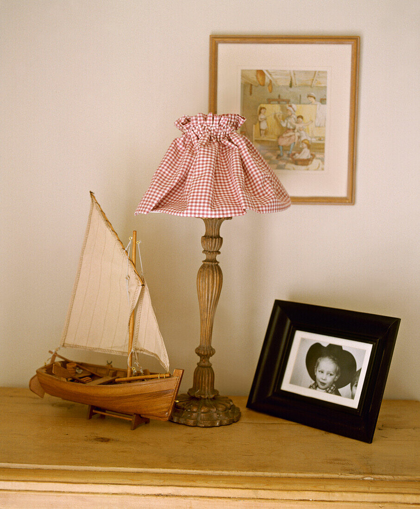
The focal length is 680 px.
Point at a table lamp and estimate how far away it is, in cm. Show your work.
Location: (211, 197)
Endpoints: (204, 426), (214, 115)
Apparent size = √((214 − 204)² + (426 − 115)²) = 311 px
Real size ≈ 46.9 cm
Depth = focal length × real size / apparent size = 680 × 46.9 / 311 = 102.5 cm
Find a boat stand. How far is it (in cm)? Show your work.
Location: (118, 415)
Endpoints: (87, 410), (149, 422)
Apparent size = √((149 − 87)² + (422 − 410)²) = 63 px
Real size ≈ 9.8 cm
Depth = focal length × real size / apparent size = 680 × 9.8 / 63 = 105.8 cm
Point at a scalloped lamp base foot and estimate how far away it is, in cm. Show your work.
Location: (204, 411)
Endpoints: (173, 410), (240, 412)
Apparent size = √((240 − 173)² + (412 − 410)²) = 67 px
Real size ≈ 10.4 cm
Depth = focal length × real size / apparent size = 680 × 10.4 / 67 = 105.6 cm
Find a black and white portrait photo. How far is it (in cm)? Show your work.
Location: (326, 368)
Endpoints: (287, 362), (365, 374)
Apparent size = √((365 − 287)² + (374 − 362)²) = 79 px
Real size ≈ 12.6 cm
Depth = focal length × real size / apparent size = 680 × 12.6 / 79 = 108.5 cm
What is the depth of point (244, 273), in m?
1.23
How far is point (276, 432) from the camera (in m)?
1.03
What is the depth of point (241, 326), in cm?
123.5
